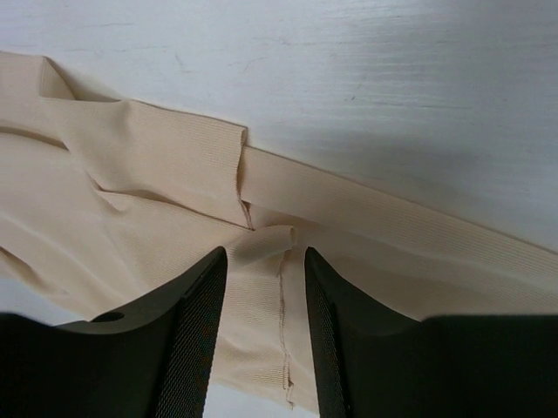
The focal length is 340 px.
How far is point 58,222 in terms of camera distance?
9.42 inches

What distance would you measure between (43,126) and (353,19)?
183mm

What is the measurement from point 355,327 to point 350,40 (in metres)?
0.09

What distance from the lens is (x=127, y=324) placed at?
0.07 metres

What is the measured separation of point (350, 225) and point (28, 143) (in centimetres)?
20.5

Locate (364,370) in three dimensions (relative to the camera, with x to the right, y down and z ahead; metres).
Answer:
(0.013, 0.024, 0.052)

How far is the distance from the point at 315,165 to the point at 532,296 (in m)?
0.10

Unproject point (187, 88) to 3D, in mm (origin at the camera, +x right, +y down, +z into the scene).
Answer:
(-40, -54, 147)

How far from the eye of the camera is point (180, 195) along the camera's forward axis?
17.7 centimetres

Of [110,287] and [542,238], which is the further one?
[110,287]

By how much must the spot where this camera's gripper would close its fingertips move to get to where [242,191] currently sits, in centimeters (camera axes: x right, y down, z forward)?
(-1.0, -2.7, 0.7)

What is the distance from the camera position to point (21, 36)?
17.1cm

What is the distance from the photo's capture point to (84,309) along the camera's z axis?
0.30 m

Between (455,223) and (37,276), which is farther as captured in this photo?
(37,276)

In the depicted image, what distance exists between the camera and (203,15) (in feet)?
0.41

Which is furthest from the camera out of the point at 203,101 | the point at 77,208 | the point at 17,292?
the point at 17,292

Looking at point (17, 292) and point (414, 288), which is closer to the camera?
point (414, 288)

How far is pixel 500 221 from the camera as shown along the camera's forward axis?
122 millimetres

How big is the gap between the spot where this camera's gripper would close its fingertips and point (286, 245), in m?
0.01

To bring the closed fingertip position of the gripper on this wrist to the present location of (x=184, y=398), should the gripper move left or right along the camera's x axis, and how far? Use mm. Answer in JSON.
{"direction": "left", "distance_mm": 17}

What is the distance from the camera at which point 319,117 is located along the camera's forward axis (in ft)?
0.42

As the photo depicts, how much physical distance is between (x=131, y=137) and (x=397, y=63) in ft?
0.42

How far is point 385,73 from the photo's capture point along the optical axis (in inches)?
4.36

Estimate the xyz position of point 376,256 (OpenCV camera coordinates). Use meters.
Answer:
(0.042, 0.018, 0.149)

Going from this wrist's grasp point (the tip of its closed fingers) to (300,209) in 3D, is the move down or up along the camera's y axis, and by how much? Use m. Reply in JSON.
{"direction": "up", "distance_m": 0.019}

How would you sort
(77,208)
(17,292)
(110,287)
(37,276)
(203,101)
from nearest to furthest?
(203,101), (77,208), (110,287), (37,276), (17,292)

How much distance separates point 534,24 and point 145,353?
12.1 cm
